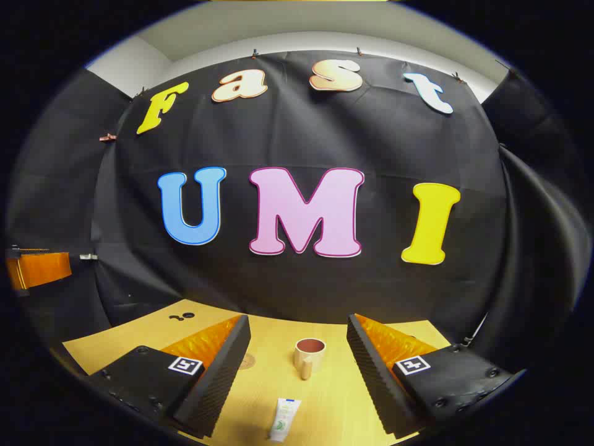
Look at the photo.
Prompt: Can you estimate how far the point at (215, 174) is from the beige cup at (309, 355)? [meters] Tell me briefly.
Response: Best guess: 0.67 m.

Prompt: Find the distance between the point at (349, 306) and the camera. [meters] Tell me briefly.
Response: Around 0.63 m.

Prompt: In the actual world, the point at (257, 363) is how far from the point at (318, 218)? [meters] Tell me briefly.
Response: About 0.52 m, straight-line.

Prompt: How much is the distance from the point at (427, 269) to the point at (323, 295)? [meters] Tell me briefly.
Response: Straight line: 0.38 m.

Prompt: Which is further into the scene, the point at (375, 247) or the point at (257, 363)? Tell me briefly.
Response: Looks like the point at (375, 247).

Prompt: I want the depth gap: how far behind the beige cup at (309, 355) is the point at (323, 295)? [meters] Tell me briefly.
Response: The gap is 0.28 m.

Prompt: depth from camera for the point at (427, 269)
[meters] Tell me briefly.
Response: 0.55 m.

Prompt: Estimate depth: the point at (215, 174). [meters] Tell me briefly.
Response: Looks like 0.62 m.

